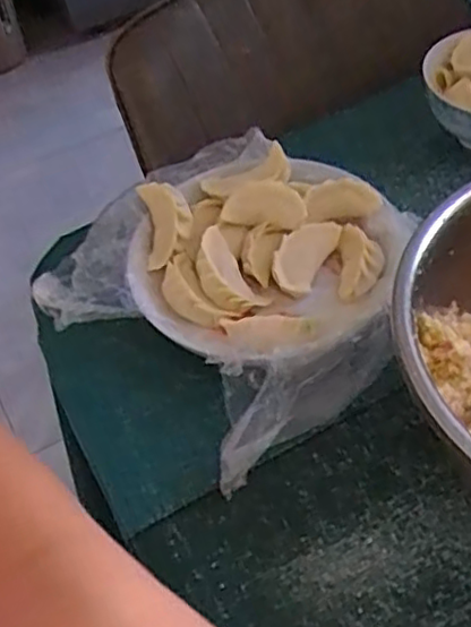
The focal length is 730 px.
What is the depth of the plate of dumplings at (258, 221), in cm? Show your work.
Edge pixels: (127, 250), (404, 249)
True size: about 19.6 cm
Size in the image = sqrt((404 - 127)^2 + (250 - 249)^2) = 277 px
Depth = focal length * true size / size in the image = 730 * 19.6 / 277 = 51.7 cm
